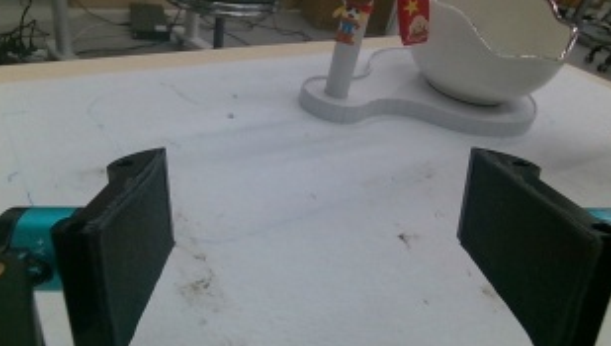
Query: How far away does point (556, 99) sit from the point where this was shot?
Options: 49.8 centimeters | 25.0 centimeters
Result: 49.8 centimeters
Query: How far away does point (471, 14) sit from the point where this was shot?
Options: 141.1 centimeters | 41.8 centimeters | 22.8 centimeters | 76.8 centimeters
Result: 41.8 centimeters
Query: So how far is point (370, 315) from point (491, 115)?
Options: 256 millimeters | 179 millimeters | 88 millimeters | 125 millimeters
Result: 256 millimeters
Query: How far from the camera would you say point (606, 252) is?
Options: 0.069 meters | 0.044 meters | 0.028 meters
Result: 0.069 meters
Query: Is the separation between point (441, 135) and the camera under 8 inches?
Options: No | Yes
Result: No
